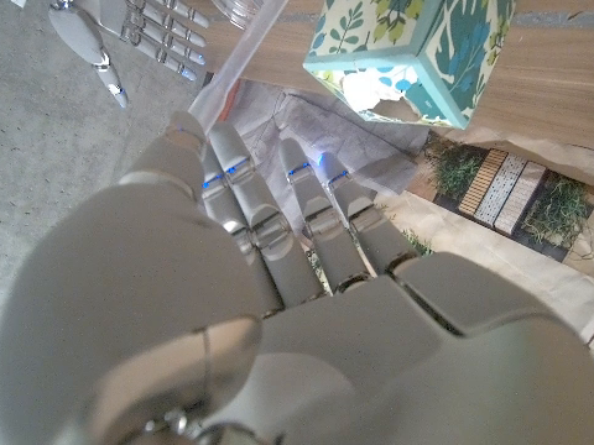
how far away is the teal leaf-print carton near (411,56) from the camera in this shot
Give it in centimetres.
Relative to the camera, the teal leaf-print carton near (411,56) sits at a depth of 17.6 cm.
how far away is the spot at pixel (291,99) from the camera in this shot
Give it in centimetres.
Relative to the camera, the spot at pixel (291,99) sits at a depth of 77.2 cm.
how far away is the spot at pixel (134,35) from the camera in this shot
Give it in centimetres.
Relative to the camera, the spot at pixel (134,35) sits at a depth of 39.9 cm.
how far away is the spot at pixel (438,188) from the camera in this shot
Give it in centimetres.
Relative to the camera, the spot at pixel (438,188) sits at a depth of 51.6 cm.
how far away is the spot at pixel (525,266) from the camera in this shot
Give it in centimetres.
Relative to the camera, the spot at pixel (525,266) sits at a depth of 43.7 cm.
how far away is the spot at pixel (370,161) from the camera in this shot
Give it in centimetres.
Relative to the camera, the spot at pixel (370,161) sits at a depth of 62.8 cm.
